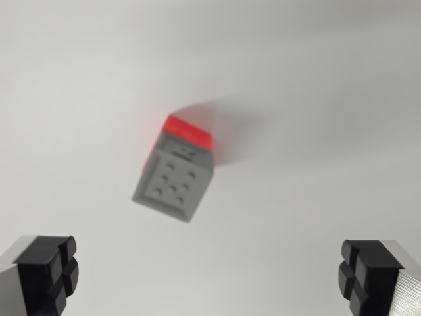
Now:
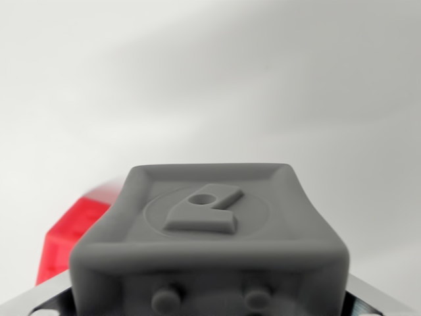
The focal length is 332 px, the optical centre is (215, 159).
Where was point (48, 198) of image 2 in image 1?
[147, 112]
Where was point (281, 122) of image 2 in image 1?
[309, 82]
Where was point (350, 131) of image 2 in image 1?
[352, 94]
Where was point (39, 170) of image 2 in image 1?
[146, 92]
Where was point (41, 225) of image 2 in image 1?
[138, 130]
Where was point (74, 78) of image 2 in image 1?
[183, 32]
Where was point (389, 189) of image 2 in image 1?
[369, 136]
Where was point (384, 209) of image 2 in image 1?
[364, 149]
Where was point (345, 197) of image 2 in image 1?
[340, 138]
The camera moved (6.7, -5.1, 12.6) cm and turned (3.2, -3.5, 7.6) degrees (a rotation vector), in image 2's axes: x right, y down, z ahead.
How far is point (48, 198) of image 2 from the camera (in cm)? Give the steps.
In image 1: (147, 112)
Lens distortion: small
Without the rotation = (147, 112) rotated by (-3.2, 3.5, -7.6) degrees = (164, 139)
Disparity in x = 164 − 48 = 116 px
Pixels from centre = 164 − 215 = -51 px
Depth = (focal length × move right − pixels from centre × move ahead) ÷ disparity = (332 × 6.7 − (-51) × 12.6) ÷ 116 = (2224.4 − (-642.6)) ÷ 116 = 2867 ÷ 116 = 24.7 cm
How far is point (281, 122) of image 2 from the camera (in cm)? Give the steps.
In image 1: (309, 82)
Lens distortion: small
Without the rotation = (309, 82) rotated by (-3.2, 3.5, -7.6) degrees = (320, 87)
Disparity in x = 320 − 281 = 39 px
Pixels from centre = 320 − 215 = 105 px
Depth = (focal length × move right − pixels from centre × move ahead) ÷ disparity = (332 × 6.7 − 105 × 12.6) ÷ 39 = (2224.4 − 1323) ÷ 39 = 901.4 ÷ 39 = 23.1 cm
